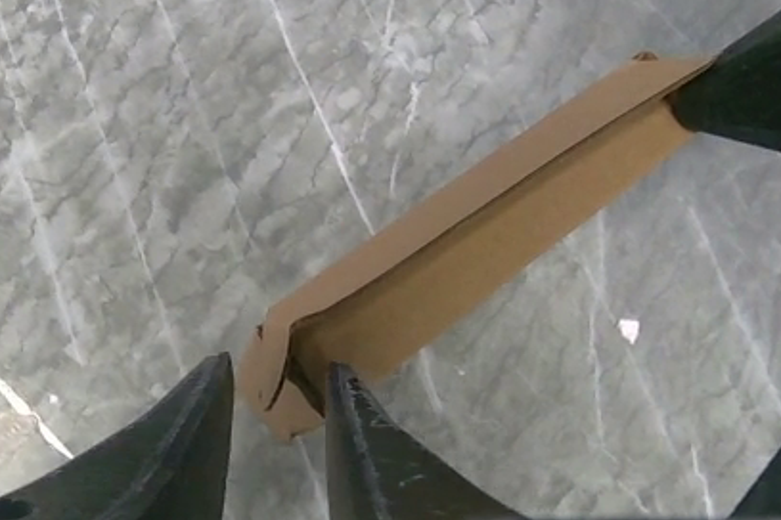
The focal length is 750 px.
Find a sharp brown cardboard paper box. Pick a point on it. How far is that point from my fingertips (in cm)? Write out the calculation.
Where the fingertips would meet: at (277, 377), depth ≈ 14.9 cm
Sharp brown cardboard paper box: at (397, 291), depth ≈ 17.5 cm
Forward = object depth - fingertip depth = 17.5 - 14.9 = 2.6 cm
Right of the fingertips ≈ 2.7 cm
Down from the fingertips ≈ -1.7 cm
Total distance = √(forward² + right² + down²) = √(2.6² + 2.7² + (-1.7)²) = 4.1 cm
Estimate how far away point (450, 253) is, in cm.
17.9
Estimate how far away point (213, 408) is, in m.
0.125
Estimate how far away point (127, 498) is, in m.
0.080
